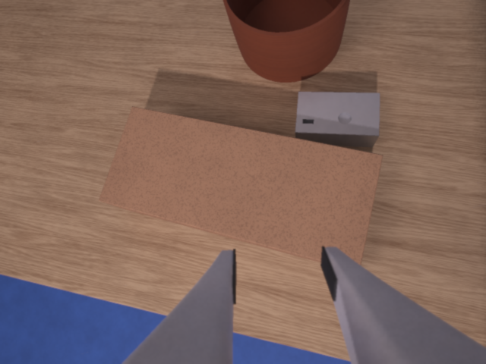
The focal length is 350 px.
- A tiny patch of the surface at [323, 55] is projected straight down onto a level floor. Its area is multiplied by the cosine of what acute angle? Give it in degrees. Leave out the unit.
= 88
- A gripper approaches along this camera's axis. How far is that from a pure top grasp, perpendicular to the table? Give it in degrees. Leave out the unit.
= 17
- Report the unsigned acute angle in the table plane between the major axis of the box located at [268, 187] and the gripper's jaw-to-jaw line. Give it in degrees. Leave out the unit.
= 17
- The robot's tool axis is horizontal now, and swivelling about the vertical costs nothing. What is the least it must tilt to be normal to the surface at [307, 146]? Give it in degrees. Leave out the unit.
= 90
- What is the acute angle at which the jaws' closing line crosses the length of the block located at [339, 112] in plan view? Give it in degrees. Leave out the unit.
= 8
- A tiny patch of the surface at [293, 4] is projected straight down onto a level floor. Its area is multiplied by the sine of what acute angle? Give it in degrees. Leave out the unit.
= 90
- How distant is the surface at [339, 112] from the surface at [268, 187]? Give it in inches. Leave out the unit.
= 4.5
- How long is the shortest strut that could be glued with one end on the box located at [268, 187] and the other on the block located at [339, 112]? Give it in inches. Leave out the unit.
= 0.6
